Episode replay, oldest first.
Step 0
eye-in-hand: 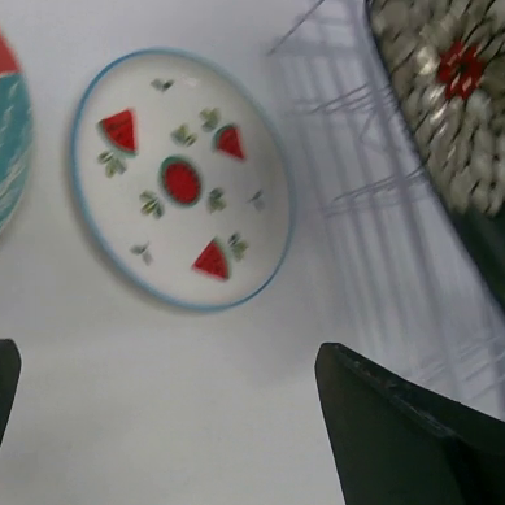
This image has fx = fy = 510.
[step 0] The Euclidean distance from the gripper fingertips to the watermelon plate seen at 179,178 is 27.1 centimetres.
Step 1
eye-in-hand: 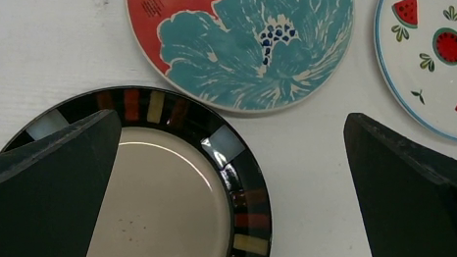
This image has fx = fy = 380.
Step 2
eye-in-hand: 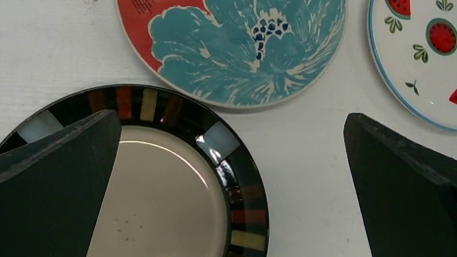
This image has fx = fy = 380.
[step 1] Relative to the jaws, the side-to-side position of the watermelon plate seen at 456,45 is 23.2 centimetres to the right.
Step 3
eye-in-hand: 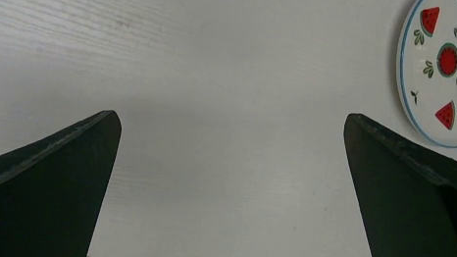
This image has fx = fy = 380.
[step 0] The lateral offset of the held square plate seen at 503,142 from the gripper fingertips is 16.8 centimetres to the right.
